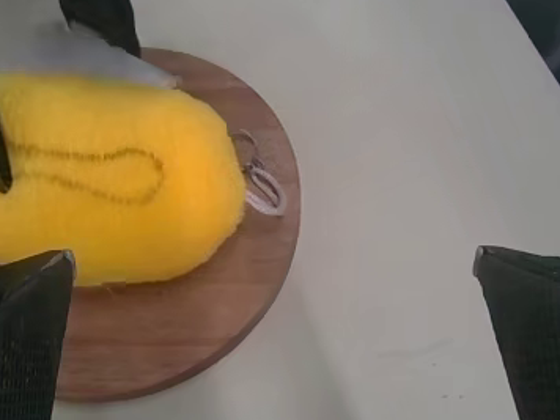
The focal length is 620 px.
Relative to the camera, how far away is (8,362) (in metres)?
0.072

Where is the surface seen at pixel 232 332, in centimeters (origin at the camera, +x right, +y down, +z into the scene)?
(-1.7, 4.2, 21.3)

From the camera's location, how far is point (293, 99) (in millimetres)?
265

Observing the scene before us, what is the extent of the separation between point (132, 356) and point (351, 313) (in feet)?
0.253

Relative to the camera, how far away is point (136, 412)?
20.8 centimetres

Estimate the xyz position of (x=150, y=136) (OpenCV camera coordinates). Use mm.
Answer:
(-39, -22, 187)

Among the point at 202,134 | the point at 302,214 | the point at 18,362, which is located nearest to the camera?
the point at 18,362

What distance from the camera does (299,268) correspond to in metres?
0.229

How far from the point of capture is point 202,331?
8.39 inches

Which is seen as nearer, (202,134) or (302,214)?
(202,134)

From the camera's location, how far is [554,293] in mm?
83

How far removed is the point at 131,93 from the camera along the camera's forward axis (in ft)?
0.637

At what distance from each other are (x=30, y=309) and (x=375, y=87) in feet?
0.694

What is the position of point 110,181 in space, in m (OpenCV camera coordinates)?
(-0.051, -0.009, 0.186)

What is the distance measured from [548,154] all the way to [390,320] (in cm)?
9.7

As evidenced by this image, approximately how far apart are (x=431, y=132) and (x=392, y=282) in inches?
2.70

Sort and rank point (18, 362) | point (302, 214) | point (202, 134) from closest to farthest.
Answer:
point (18, 362), point (202, 134), point (302, 214)

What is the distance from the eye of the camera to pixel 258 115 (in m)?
0.253

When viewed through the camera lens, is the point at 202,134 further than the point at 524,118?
No

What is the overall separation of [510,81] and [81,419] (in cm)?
21.7

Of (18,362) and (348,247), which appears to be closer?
(18,362)

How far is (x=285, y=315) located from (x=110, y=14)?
0.131m

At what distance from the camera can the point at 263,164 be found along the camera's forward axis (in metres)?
0.242
